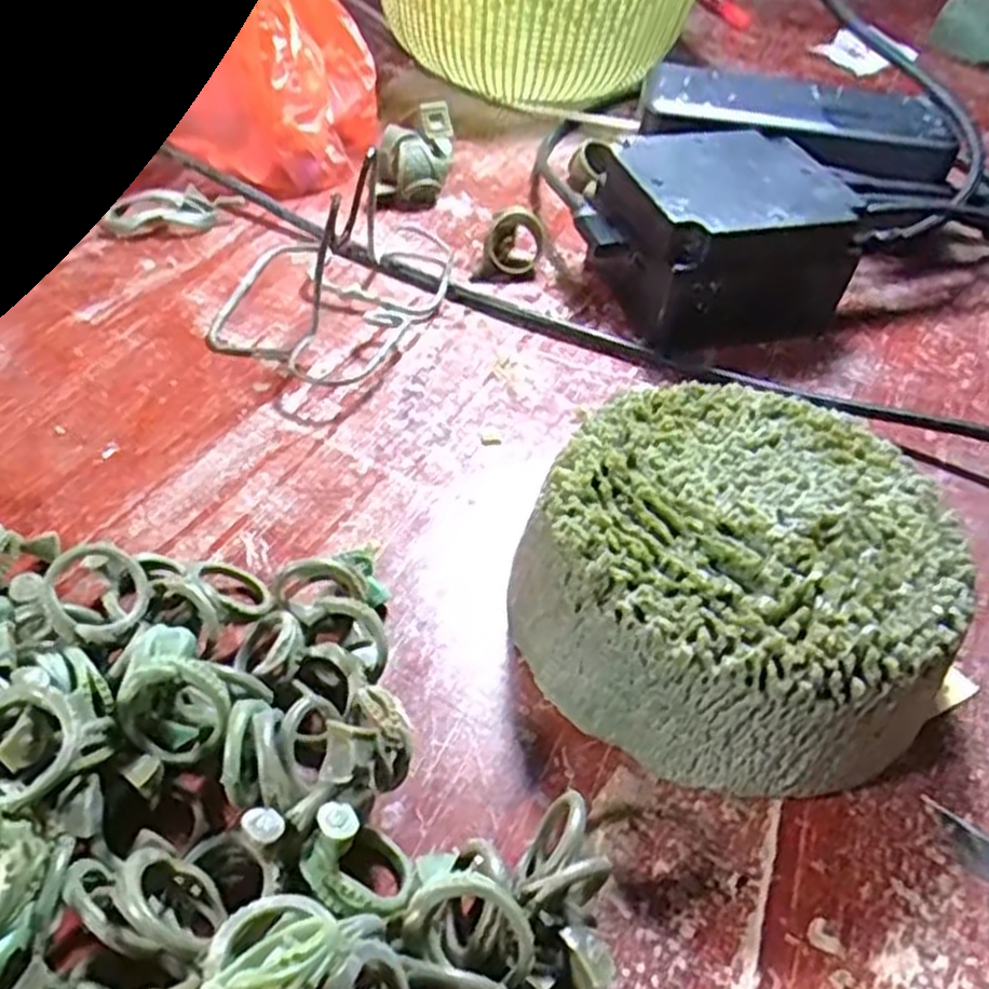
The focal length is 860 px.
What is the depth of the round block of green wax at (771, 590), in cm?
21.7
